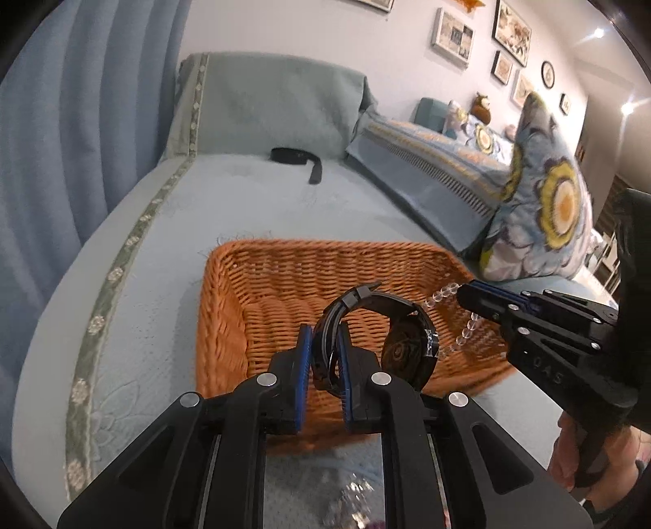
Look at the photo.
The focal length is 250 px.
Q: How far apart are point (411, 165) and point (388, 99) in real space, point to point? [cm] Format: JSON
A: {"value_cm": 72}
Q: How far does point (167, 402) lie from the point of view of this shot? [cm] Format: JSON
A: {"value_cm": 16}
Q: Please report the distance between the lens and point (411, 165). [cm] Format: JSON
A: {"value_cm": 66}
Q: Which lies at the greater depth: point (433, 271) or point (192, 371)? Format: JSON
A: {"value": "point (433, 271)"}
